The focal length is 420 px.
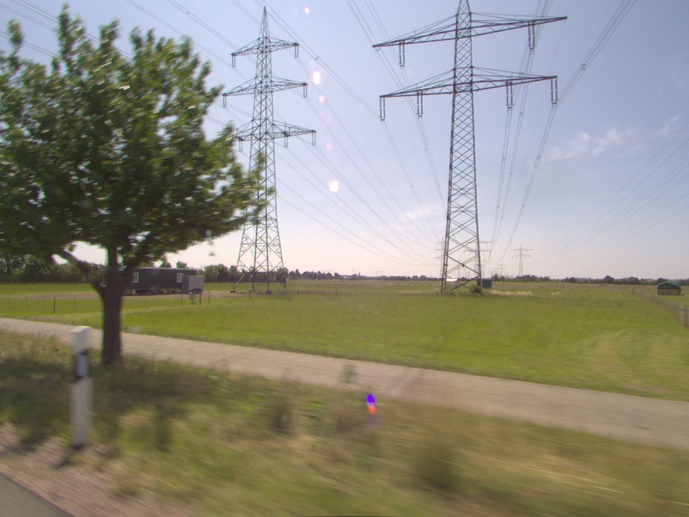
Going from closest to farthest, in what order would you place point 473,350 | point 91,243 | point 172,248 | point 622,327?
point 91,243, point 172,248, point 473,350, point 622,327

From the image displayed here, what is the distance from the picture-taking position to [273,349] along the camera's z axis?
1360cm

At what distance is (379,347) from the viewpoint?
1418 cm

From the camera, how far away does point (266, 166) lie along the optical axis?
8264 millimetres

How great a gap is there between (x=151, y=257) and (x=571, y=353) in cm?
1265

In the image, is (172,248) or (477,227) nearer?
(172,248)

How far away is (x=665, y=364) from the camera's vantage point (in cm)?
1229

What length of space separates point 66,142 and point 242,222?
330cm

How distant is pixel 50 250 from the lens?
780 centimetres

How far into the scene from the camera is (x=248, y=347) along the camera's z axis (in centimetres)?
1396

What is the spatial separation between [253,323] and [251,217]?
12.5 metres

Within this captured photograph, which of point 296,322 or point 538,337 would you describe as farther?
point 296,322

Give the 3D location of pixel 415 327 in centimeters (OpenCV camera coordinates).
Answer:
(320, 298, 1899)

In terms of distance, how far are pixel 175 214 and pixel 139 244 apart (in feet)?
5.79

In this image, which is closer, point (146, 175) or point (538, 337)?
point (146, 175)

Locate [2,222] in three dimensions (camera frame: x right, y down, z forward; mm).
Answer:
(-5236, -524, 6508)

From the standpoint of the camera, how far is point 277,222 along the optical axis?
2602 inches

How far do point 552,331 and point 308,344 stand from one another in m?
11.3

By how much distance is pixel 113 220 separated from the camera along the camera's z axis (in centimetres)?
762

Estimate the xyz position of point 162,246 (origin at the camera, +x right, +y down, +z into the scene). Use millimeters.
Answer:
(-3891, -241, 9071)

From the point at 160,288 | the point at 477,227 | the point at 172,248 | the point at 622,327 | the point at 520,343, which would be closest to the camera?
the point at 172,248

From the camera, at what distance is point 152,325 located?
20197mm

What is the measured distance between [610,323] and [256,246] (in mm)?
53373
